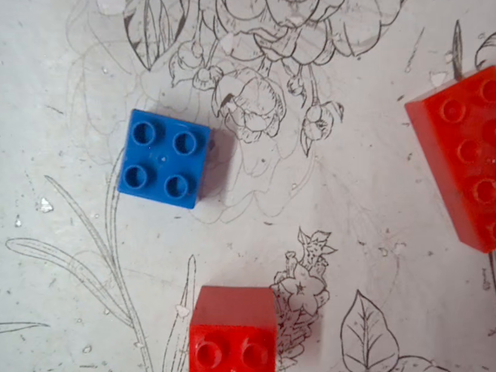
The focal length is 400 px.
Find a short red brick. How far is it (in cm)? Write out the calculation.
Position in the image: (231, 355)
Edges: (189, 350), (276, 352)
Size in pixels = sqrt((276 - 189)^2 + (352 - 350)^2) = 87 px
Real size: about 3.1 cm
Depth = focal length * real size / size in pixels = 400 * 3.1 / 87 = 14.3 cm
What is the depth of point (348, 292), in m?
0.182
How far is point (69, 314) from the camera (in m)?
0.182
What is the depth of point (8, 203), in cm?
17.8
